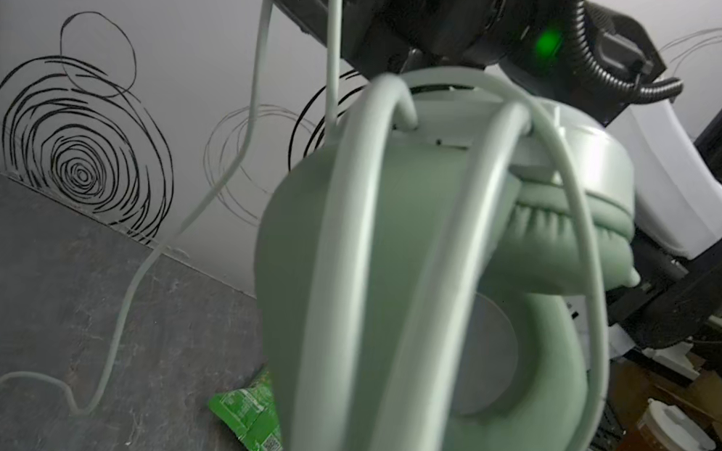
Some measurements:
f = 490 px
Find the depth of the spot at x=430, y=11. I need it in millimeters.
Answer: Estimated at 186 mm.
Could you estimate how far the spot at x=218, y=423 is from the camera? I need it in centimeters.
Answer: Approximately 56.4 cm.
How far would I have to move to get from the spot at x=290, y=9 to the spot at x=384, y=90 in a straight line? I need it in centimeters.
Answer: roughly 10.0 cm
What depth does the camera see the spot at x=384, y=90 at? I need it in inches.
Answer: Roughly 3.4 in from the viewpoint.
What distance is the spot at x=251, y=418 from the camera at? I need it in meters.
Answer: 0.558 m or so.
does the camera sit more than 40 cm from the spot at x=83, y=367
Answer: Yep.
